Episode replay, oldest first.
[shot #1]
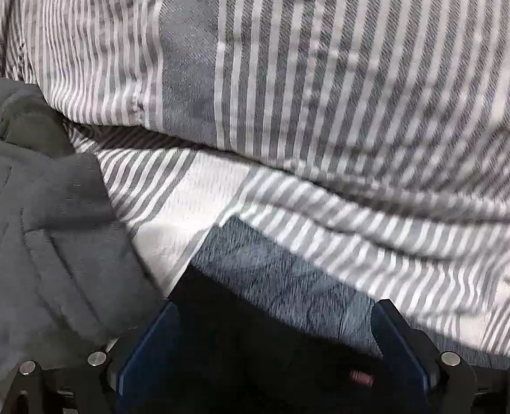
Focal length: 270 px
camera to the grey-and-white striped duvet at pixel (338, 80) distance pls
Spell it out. fourteen centimetres
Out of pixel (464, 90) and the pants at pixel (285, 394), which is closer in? pixel (464, 90)
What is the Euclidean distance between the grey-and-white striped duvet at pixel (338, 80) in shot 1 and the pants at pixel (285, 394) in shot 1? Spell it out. nineteen centimetres
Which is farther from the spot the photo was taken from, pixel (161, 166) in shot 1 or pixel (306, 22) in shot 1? pixel (161, 166) in shot 1
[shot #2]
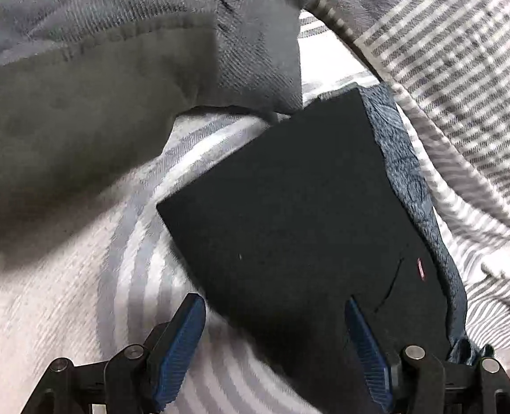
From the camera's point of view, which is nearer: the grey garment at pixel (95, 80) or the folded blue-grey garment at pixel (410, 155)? the grey garment
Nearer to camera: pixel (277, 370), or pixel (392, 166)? pixel (277, 370)
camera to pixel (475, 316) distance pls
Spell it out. twenty-eight centimetres
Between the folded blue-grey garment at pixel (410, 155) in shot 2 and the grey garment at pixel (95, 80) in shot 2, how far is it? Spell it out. twenty-one centimetres
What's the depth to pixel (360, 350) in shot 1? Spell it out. fifteen centimetres
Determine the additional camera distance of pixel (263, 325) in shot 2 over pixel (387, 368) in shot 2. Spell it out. seven centimetres
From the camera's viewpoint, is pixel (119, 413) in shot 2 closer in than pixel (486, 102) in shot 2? yes
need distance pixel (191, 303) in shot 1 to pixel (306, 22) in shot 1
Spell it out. eighteen centimetres
